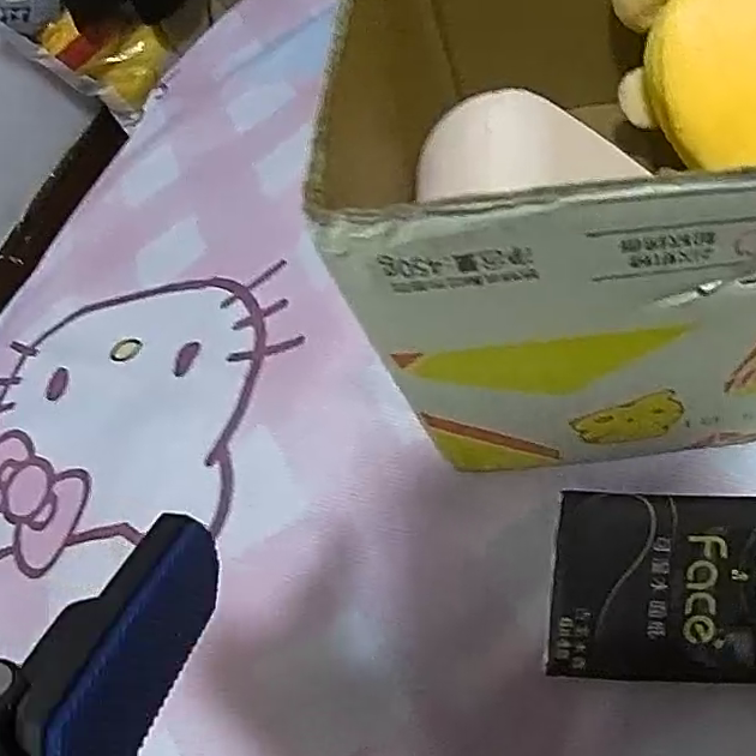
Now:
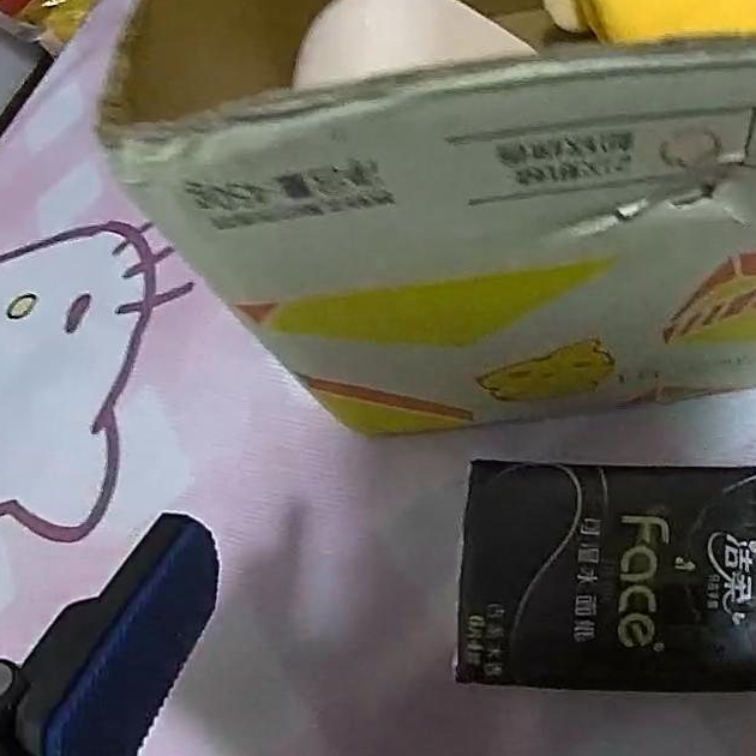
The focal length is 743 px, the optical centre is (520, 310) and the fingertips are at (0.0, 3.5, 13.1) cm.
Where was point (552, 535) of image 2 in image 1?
[630, 552]
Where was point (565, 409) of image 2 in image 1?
[640, 450]
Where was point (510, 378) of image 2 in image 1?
[597, 422]
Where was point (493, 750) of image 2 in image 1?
[571, 737]
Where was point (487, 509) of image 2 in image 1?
[576, 530]
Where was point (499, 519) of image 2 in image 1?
[586, 538]
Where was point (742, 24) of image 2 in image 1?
out of view
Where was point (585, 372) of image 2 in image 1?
[659, 418]
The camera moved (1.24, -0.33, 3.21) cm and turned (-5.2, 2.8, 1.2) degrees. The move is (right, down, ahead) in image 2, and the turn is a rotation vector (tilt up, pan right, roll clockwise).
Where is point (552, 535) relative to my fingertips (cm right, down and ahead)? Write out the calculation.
Match in image 1: (630, 552)
Lens distortion: too large to triangulate
Depth by eye ≈ 14.1 cm
Right of the camera = (x − centre x) × depth ÷ focal length = (552 − 520) × 14.1 ÷ 743 = 0.6 cm
Down from the camera = (y − centre y) × depth ÷ focal length = (535 − 310) × 14.1 ÷ 743 = 4.3 cm
From the fingertips = (right, down, depth) − fingertips = (0.6, 4.3, 14.1) − (0.0, 3.5, 13.1) = (0.6, 0.8, 1.0) cm
Between the fingers? maybe
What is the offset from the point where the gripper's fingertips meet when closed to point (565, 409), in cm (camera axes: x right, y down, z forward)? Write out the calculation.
Match in image 1: (640, 450)
Lens distortion: small
With the camera's turn undone = (640, 450) rotated by (5.2, -2.8, -1.2) degrees = (604, 378)
Shift in x = 604 − 565 = 39 px
Pixels from centre = 604 − 520 = 84 px
Depth = (focal length × move right − pixels from centre × move ahead) ÷ shift = (743 × 1.24 − 84 × 3.21) ÷ 39 = (921.32 − 269.64) ÷ 39 = 651.68 ÷ 39 = 16.7 cm
Right of the camera = (x − centre x) × depth ÷ focal length = (565 − 520) × 16.7 ÷ 743 = 1.0 cm
Down from the camera = (y − centre y) × depth ÷ focal length = (409 − 310) × 16.7 ÷ 743 = 2.2 cm
From the fingertips = (right, down, depth) − fingertips = (1.0, 2.2, 16.7) − (0.0, 3.5, 13.1) = (1.0, -1.3, 3.6) cm
Between the fingers? no
